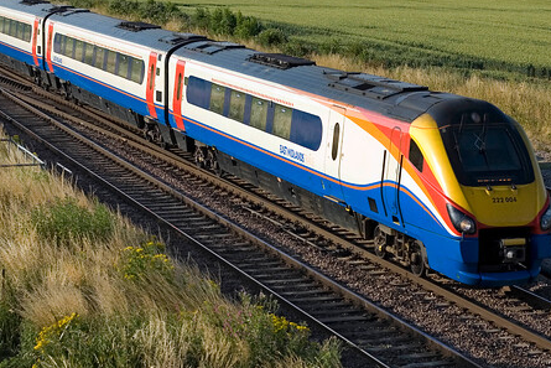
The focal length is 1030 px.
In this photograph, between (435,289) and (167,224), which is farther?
(167,224)

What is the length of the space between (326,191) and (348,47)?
2442 centimetres

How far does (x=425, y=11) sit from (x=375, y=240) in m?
61.1

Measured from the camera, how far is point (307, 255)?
1681 centimetres

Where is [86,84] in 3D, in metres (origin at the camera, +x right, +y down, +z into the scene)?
(-5.40, -2.83, 29.05)

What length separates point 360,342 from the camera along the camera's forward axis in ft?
43.3

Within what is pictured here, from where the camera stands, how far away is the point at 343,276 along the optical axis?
15.7m

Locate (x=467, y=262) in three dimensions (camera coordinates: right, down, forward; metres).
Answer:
(2.58, 1.05, 14.02)

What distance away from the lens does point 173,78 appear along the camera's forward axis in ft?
75.8

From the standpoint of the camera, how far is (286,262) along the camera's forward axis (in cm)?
1640

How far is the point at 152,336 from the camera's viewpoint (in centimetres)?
1082

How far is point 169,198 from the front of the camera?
67.5ft

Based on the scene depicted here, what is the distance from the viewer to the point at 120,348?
1100 cm

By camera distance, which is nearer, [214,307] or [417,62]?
[214,307]

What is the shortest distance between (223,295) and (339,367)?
353 centimetres

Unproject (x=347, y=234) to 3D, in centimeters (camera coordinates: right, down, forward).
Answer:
(126, 89, 1812)

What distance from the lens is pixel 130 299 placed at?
41.8ft

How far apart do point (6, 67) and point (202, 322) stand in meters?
31.0

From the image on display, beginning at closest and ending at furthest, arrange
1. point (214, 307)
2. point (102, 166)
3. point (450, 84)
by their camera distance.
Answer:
point (214, 307) → point (102, 166) → point (450, 84)

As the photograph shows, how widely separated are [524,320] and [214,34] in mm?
35020

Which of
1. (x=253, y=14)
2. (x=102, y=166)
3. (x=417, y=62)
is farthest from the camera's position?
(x=253, y=14)

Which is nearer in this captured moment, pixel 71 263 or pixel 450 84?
pixel 71 263

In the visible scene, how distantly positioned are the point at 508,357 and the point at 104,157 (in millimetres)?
13776
